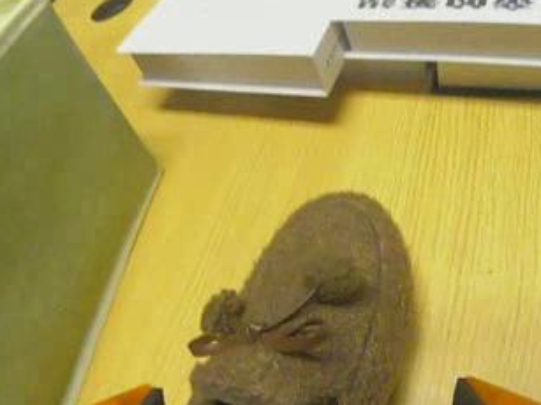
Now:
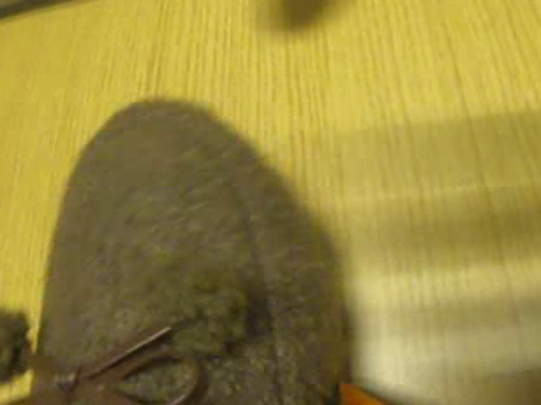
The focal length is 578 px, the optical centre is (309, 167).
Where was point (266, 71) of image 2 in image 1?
out of view
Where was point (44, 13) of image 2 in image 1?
[534, 108]
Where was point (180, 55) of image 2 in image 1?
out of view
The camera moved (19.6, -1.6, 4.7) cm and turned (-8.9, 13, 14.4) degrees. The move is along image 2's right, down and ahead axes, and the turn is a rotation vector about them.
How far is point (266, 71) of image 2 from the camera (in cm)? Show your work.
In image 1: out of view, so can't triangulate
Depth ≈ 24.0 cm
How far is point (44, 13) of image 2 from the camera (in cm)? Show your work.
In image 1: (534, 108)
Lens distortion: too large to triangulate
Depth ≈ 30.3 cm
